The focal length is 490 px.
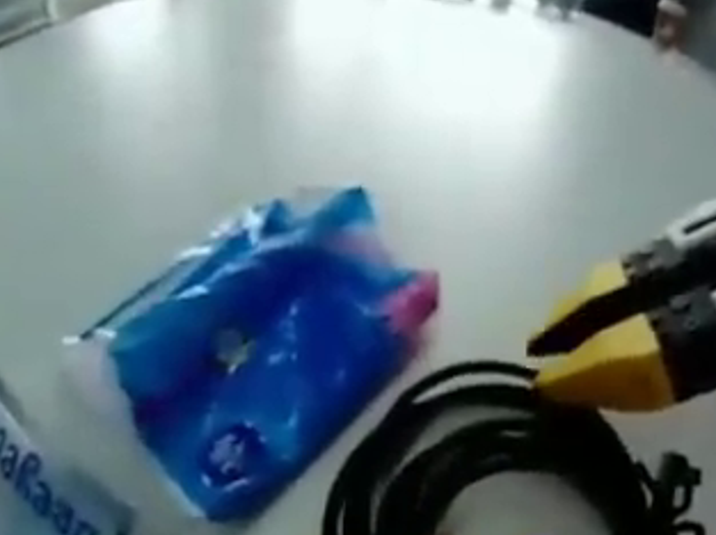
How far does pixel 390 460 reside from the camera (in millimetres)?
151

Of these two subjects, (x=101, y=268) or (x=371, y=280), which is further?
(x=101, y=268)

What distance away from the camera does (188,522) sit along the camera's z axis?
0.433 ft

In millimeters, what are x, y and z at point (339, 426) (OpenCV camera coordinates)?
(-7, 54, 161)

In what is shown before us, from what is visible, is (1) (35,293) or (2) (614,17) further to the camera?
(2) (614,17)

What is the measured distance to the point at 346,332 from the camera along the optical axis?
17.9 cm

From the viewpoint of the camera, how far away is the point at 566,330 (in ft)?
0.551

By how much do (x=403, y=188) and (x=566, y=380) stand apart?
170 mm

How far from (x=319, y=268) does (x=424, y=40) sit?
1.646 feet

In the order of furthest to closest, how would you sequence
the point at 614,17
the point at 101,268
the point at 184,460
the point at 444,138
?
the point at 614,17
the point at 444,138
the point at 101,268
the point at 184,460

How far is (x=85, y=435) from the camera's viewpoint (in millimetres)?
151

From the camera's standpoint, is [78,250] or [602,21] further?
[602,21]

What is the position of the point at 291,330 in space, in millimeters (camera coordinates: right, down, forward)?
(-25, 23, 180)

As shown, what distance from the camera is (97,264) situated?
22.1 cm

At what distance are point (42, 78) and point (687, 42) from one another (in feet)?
5.514

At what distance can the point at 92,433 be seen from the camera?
0.153m

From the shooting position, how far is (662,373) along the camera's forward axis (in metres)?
0.122

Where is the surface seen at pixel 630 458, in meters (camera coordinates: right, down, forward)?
(0.097, 0.066, 0.143)

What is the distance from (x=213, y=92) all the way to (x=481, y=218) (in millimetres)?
263

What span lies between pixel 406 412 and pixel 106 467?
0.110 meters

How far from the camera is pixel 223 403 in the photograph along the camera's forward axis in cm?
15.4

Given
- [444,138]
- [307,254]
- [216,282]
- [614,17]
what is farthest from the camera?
[614,17]

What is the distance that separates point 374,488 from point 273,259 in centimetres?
9.1
